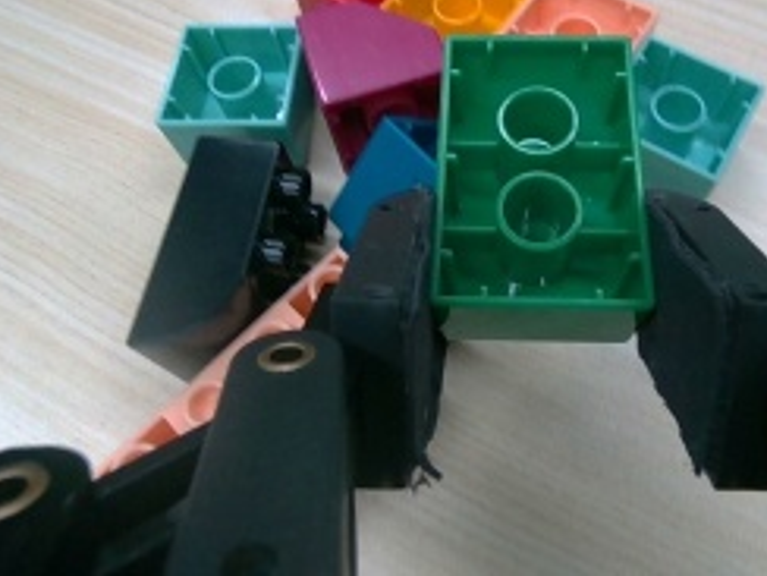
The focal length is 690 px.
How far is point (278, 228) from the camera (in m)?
0.15
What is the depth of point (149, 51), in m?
0.20
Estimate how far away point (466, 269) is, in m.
0.09
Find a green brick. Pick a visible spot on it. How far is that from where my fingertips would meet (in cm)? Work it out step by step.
Where the fingertips would meet: at (534, 237), depth ≈ 11.2 cm
Green brick: at (542, 275), depth ≈ 9.0 cm
Forward = object depth − fingertip depth = 9.0 − 11.2 = -2.2 cm
Right of the fingertips ≈ -0.1 cm
Down from the fingertips ≈ 0.4 cm
Distance = √(forward² + right² + down²) = √((-2.2)² + (-0.1)² + 0.4²) = 2.2 cm
